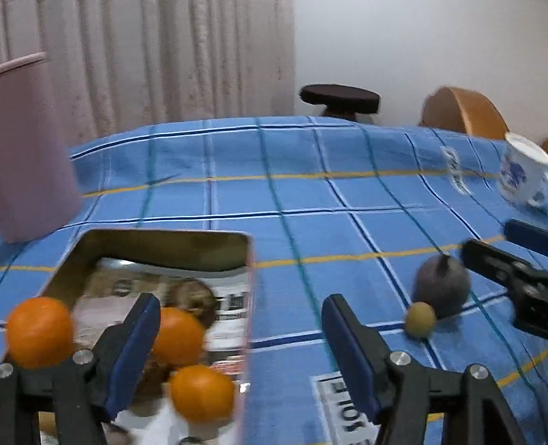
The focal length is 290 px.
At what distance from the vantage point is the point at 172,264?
23.9cm

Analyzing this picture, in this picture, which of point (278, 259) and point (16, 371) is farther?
point (278, 259)

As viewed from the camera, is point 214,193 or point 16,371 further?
point 214,193

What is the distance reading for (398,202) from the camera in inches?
13.90

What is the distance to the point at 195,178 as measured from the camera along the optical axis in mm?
372

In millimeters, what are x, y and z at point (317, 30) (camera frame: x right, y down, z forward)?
(427, -1655, 2137)

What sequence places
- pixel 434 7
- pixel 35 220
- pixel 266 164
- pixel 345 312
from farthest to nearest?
pixel 434 7, pixel 266 164, pixel 35 220, pixel 345 312

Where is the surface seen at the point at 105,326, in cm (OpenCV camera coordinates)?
(-12.7, 8.1, 18.8)

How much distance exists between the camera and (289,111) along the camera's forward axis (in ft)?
8.13

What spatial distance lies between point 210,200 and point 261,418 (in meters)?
0.25

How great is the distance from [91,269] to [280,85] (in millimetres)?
2343

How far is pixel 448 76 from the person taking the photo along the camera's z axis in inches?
76.73

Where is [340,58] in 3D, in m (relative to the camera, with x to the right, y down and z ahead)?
(0.618, -1.414, 2.237)

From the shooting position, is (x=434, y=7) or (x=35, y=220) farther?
(x=434, y=7)

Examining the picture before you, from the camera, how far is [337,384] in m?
0.17

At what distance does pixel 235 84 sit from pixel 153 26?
0.76 metres

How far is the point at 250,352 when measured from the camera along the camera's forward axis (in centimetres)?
18.5

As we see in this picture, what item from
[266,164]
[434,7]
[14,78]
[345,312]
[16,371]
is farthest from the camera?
[434,7]

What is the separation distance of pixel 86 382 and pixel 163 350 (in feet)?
0.34

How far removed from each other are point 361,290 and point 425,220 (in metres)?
0.15

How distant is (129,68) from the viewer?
3.217ft

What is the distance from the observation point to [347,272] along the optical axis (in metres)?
0.25

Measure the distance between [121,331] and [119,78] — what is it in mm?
1239
